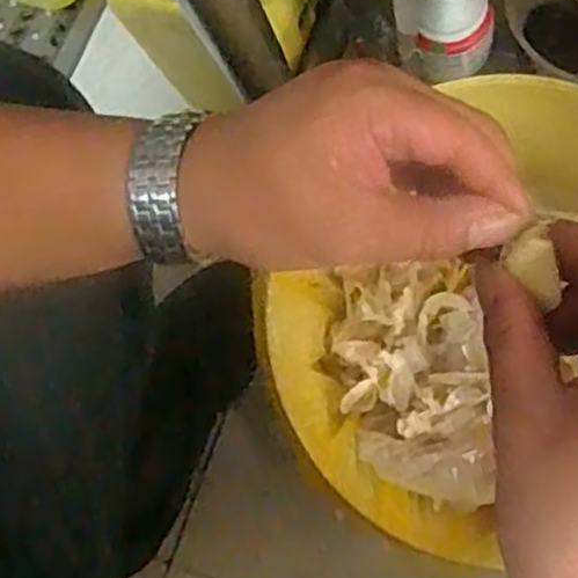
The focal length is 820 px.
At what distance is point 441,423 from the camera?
22.03 inches

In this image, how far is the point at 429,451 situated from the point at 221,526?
33.8cm

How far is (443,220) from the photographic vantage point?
28.6 centimetres

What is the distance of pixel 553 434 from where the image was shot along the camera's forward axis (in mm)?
258

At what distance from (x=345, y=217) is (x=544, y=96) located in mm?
287

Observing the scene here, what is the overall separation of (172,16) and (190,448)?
1.089 feet

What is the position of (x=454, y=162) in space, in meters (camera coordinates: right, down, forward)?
(0.060, -0.045, 0.289)

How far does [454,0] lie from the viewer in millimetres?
562

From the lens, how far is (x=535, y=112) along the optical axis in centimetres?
51.4

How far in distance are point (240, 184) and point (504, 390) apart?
0.12 m

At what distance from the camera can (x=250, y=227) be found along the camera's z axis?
0.982 feet

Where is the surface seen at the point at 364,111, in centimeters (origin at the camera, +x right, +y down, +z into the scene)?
(2.6, -6.1, 27.8)

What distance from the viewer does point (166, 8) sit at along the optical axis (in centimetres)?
60.7

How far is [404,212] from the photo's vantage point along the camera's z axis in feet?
0.93

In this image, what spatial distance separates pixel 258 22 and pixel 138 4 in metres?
0.21

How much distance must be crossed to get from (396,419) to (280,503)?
0.29 metres

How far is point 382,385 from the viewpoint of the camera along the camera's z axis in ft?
1.92

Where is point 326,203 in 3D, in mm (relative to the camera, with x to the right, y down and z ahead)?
(13, -30, 284)
